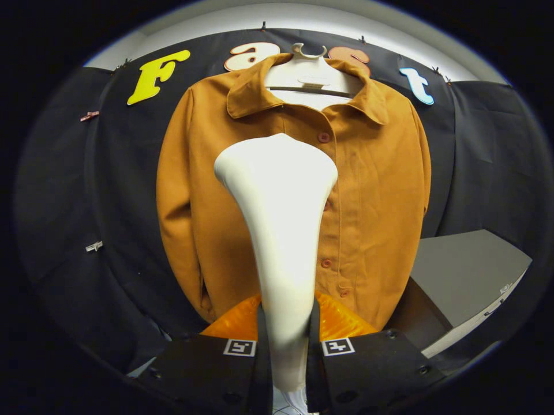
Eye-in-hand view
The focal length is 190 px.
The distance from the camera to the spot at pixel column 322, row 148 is 22.8 cm.
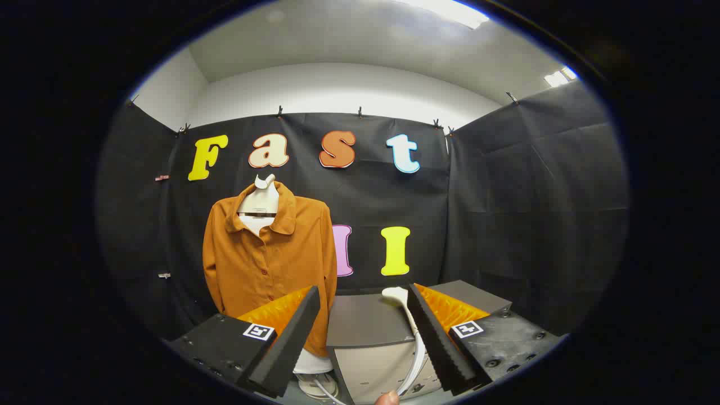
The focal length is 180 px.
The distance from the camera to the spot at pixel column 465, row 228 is 95.1 cm.
